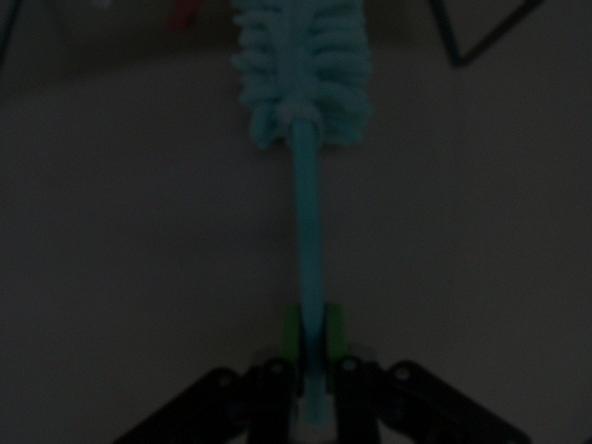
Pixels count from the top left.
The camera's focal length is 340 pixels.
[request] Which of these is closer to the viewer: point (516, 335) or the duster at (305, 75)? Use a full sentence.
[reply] Measured from the camera, the closer of point (516, 335) and the duster at (305, 75) is the duster at (305, 75).
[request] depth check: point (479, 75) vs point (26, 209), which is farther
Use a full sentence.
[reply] Between point (26, 209) and point (479, 75), the one that lies farther from the camera is point (479, 75).
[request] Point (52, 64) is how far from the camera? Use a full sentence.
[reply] The estimated depth of point (52, 64) from the camera is 0.193 meters.
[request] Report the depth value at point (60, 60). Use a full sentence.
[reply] From where the picture was taken, point (60, 60) is about 0.194 meters away.
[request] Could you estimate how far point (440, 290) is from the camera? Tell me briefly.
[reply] The range from the camera to point (440, 290) is 0.216 meters.
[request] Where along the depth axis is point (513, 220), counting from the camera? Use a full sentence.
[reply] By my estimate, point (513, 220) is 0.224 meters from the camera.
